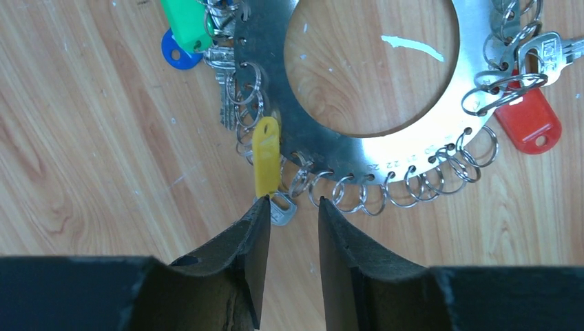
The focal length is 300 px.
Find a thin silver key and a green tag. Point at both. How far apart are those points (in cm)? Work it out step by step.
Thin silver key: pixel (558, 51), depth ~ 14.0 cm
Green tag: pixel (187, 27), depth ~ 15.3 cm
Offset across the image ~ 18.2 cm
Depth offset = 15.3 - 14.0 = 1.3 cm
Straight-line distance = sqrt(offset across the image**2 + depth offset**2) = sqrt(18.2**2 + 1.3**2) = 18.2 cm
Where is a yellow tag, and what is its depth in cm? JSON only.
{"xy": [266, 132], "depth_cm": 15.2}
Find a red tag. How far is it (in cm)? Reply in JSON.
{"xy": [528, 118], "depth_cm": 15.2}
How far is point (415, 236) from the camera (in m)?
0.18
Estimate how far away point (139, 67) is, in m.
0.17
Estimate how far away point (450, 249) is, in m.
0.18
